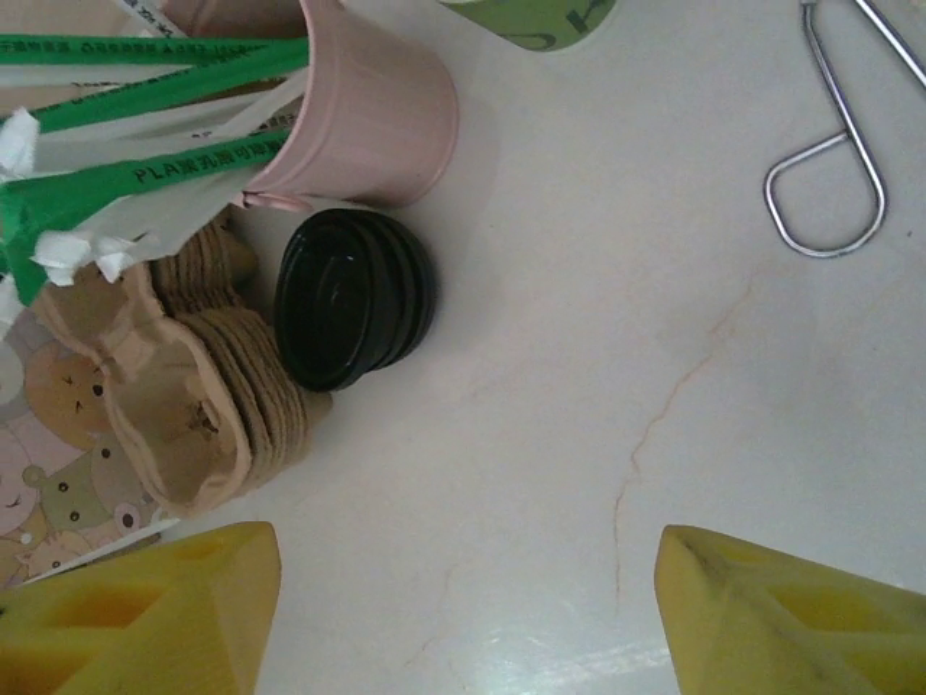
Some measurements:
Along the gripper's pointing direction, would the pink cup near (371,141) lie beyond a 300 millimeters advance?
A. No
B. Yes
A. No

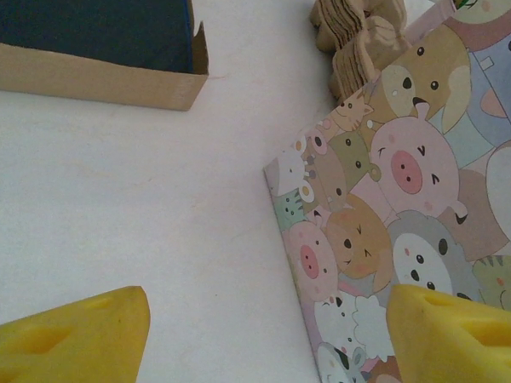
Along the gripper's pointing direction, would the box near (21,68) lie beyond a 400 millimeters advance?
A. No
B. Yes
A. No

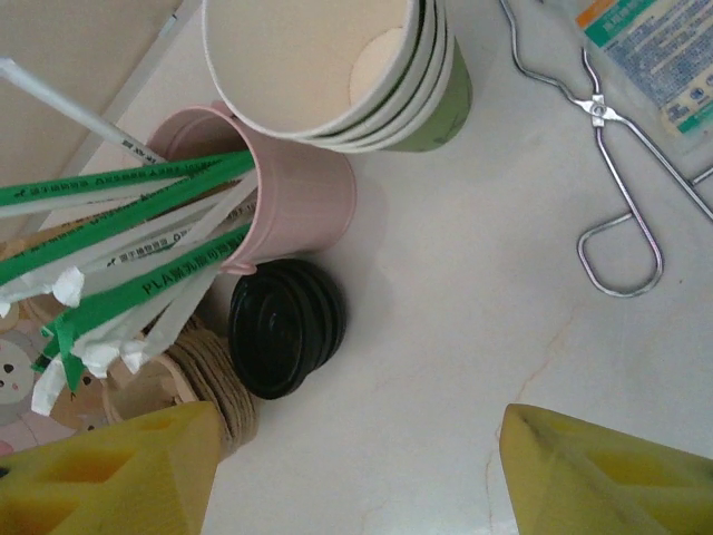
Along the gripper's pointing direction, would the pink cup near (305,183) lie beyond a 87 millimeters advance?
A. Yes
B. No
A. Yes

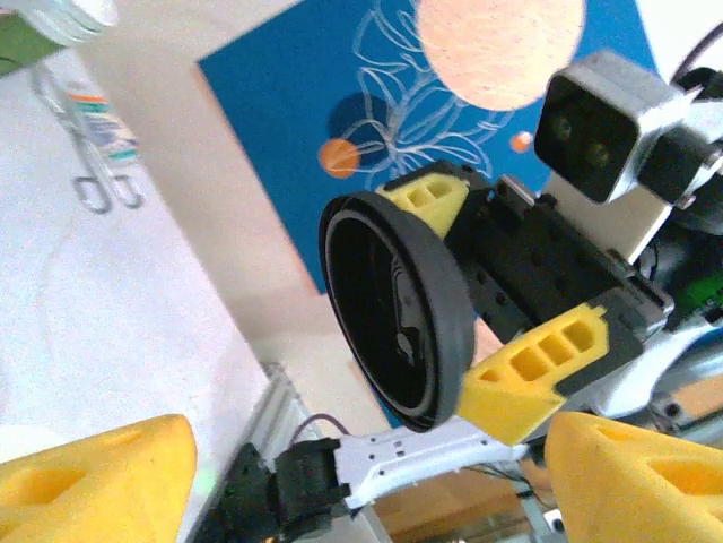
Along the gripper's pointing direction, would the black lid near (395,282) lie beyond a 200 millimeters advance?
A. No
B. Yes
A. No

